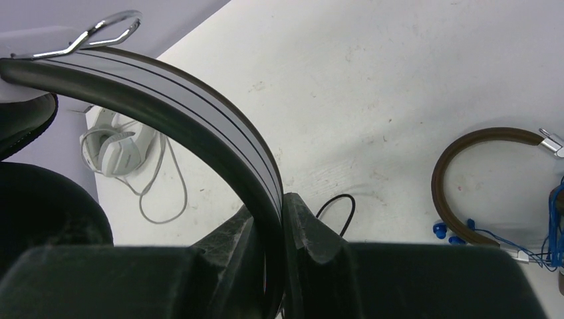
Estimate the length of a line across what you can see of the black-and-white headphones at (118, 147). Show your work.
Actual size: about 15.6 cm
Edge pixels: (84, 133), (145, 158)
Size in the image = sqrt((145 - 84)^2 + (158 - 133)^2) = 66 px
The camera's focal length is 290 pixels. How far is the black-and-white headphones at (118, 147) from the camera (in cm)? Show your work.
Depth = focal length * actual size / size in the image = 290 * 15.6 / 66 = 68.5 cm
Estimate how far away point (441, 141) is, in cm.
39.4
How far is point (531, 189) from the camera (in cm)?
34.3
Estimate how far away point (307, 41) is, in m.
0.50
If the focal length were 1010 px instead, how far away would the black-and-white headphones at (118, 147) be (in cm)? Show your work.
Depth = focal length * actual size / size in the image = 1010 * 15.6 / 66 = 238.7 cm
